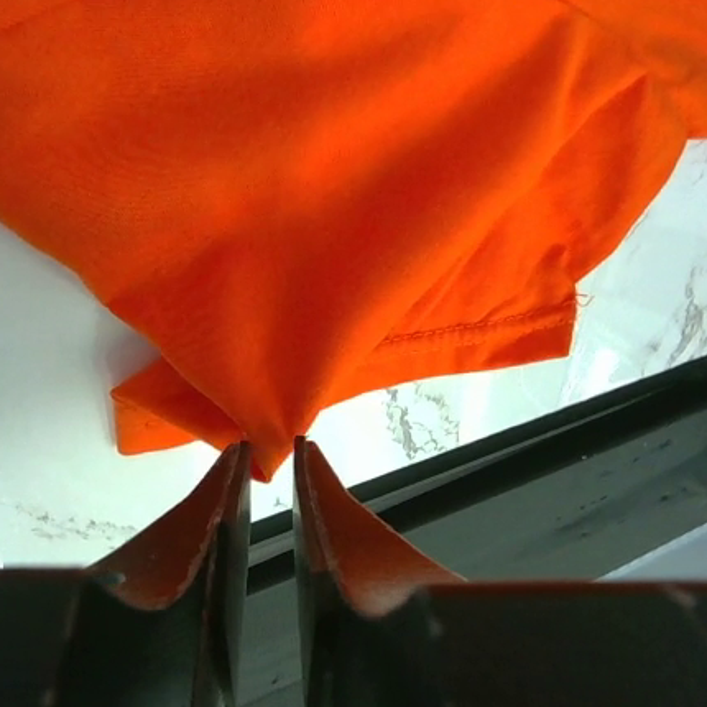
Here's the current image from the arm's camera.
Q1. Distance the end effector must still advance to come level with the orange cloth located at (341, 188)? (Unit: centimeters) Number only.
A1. 5.1

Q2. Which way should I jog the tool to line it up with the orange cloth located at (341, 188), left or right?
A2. right

